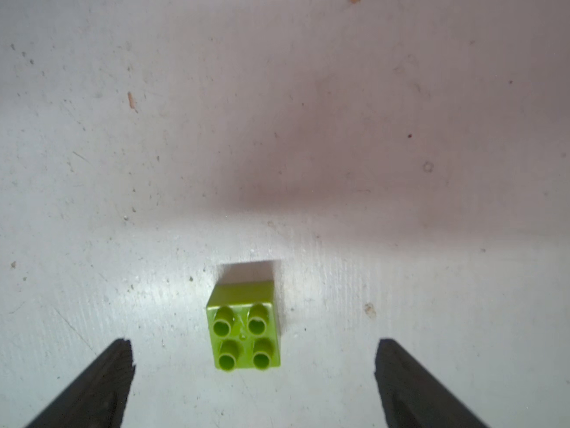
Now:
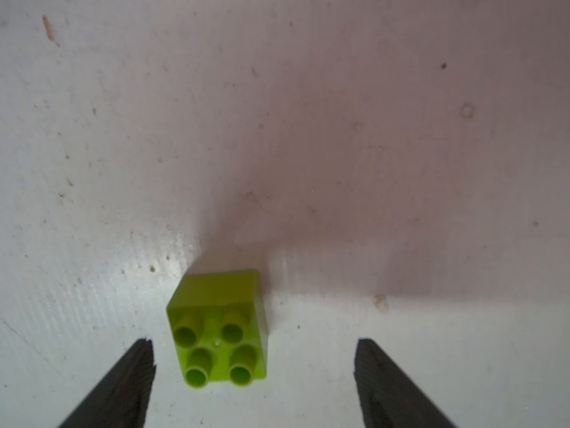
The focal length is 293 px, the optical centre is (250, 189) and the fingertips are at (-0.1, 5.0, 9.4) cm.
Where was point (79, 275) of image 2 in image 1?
[132, 282]
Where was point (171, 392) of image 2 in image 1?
[198, 384]
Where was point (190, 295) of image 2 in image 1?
[222, 298]
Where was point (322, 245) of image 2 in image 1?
[324, 263]
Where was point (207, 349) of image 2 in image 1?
[235, 341]
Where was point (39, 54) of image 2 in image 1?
[122, 117]
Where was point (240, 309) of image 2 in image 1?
[263, 308]
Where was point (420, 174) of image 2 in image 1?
[396, 211]
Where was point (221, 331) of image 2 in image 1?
[248, 325]
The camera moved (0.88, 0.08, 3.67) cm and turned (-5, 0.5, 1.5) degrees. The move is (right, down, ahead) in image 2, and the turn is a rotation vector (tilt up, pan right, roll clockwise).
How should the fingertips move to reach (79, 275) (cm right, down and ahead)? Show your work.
Match in image 1: (132, 282)
Lens distortion: small
Without the rotation = (132, 282) rotated by (5, -0.5, -1.5) degrees = (134, 258)
Disparity in x = 134 - 79 = 55 px
Pixels from centre = 134 - 250 = -116 px
Depth = (focal length × move right - pixels from centre × move ahead) / disparity = (293 × 0.88 - (-116) × 3.67) / 55 = (257.84 - (-425.72)) / 55 = 683.56 / 55 = 12.4 cm
Right of the camera ≈ -7.2 cm
Down from the camera ≈ 3.4 cm
Offset = (right, down, depth) - fingertips = (-7.2, 3.4, 12.4) - (-0.1, 5.0, 9.4) = (-7.1, -1.6, 3.0) cm
Between the fingers? no
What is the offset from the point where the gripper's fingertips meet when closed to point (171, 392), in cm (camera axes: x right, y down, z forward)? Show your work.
Match in image 1: (198, 384)
Lens distortion: small
Without the rotation = (198, 384) rotated by (5, -0.5, -1.5) degrees = (203, 351)
Disparity in y = 351 - 392 = -41 px
Pixels from centre = 351 - 189 = 162 px
Depth = (focal length × move down - pixels from centre × move ahead) / disparity = (293 × 0.08 - 162 × 3.67) / (-41) = (23.44 - 594.54) / (-41) = -571.1 / (-41) = 13.9 cm
Right of the camera ≈ -3.8 cm
Down from the camera ≈ 9.0 cm
Offset = (right, down, depth) - fingertips = (-3.8, 9.0, 13.9) - (-0.1, 5.0, 9.4) = (-3.7, 4.0, 4.5) cm
Between the fingers? no
